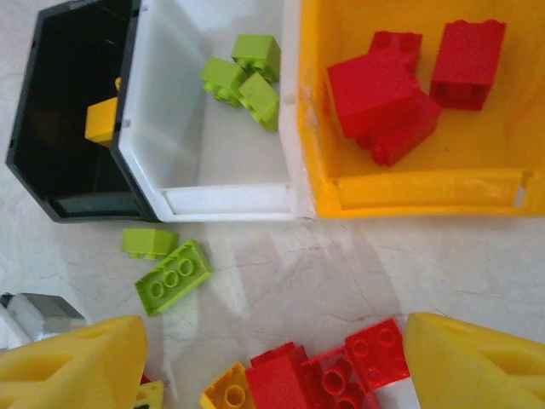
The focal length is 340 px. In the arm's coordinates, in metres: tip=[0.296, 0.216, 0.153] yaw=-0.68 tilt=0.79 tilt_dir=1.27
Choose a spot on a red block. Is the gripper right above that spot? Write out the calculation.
Red block: pixel (468, 59)
Spot straight below the gripper: (349, 310)
Offset right in the image ~ 0.083 m
Offset up in the image ~ 0.139 m
Image right, in the arm's axes = (cos(yaw), sin(yaw)) = (cos(-0.68), sin(-0.68)) = (0.778, -0.629)
Image up, in the arm's axes = (-sin(yaw), cos(yaw)) = (0.629, 0.778)
Move = offset right * image right + offset up * image up = 0.083 * (0.778, -0.629) + 0.139 * (0.629, 0.778) = (0.152, 0.056) m
Target = tip + move = (0.296, 0.216) + (0.152, 0.056) = (0.448, 0.272) m
Distance to move = sqrt(0.152**2 + 0.056**2) = 0.162 m
Lined up (within 0.02 m)? 0.162 >= 0.02, so no
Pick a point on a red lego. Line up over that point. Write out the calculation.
Red lego: pixel (373, 89)
Spot straight below the gripper: (349, 310)
Offset right in the image ~ 0.031 m
Offset up in the image ~ 0.113 m
Image right, in the arm's axes = (cos(yaw), sin(yaw)) = (cos(-0.68), sin(-0.68)) = (0.778, -0.629)
Image up, in the arm's axes = (-sin(yaw), cos(yaw)) = (0.629, 0.778)
Move = offset right * image right + offset up * image up = 0.031 * (0.778, -0.629) + 0.113 * (0.629, 0.778) = (0.095, 0.068) m
Target = tip + move = (0.296, 0.216) + (0.095, 0.068) = (0.391, 0.284) m
Distance to move = sqrt(0.095**2 + 0.068**2) = 0.117 m
Lined up before the move (within 0.02 m)? 0.117 >= 0.02, so no
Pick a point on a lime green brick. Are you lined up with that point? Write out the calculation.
Lime green brick: pixel (256, 51)
Spot straight below the gripper: (349, 310)
Offset right in the image ~ -0.048 m
Offset up in the image ~ 0.185 m
Image right, in the arm's axes = (cos(yaw), sin(yaw)) = (cos(-0.68), sin(-0.68)) = (0.778, -0.629)
Image up, in the arm's axes = (-sin(yaw), cos(yaw)) = (0.629, 0.778)
Move = offset right * image right + offset up * image up = -0.048 * (0.778, -0.629) + 0.185 * (0.629, 0.778) = (0.079, 0.174) m
Target = tip + move = (0.296, 0.216) + (0.079, 0.174) = (0.375, 0.390) m
Distance to move = sqrt(0.079**2 + 0.174**2) = 0.191 m
Lined up (within 0.02 m)? 0.191 >= 0.02, so no
